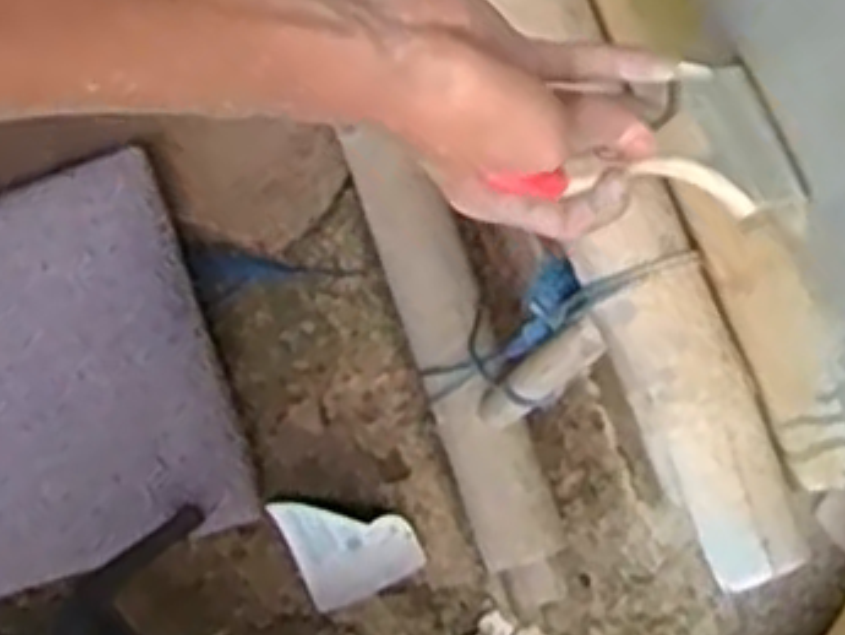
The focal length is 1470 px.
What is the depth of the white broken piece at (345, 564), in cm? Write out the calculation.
Opposite edges: (265, 507), (424, 564)
Physical size ≈ 14.2 cm
Size in the image = √((424 - 265)² + (564 - 507)²) = 169 px
Distance = focal length × physical size / size in the image = 1470 × 14.2 / 169 = 123.5 cm
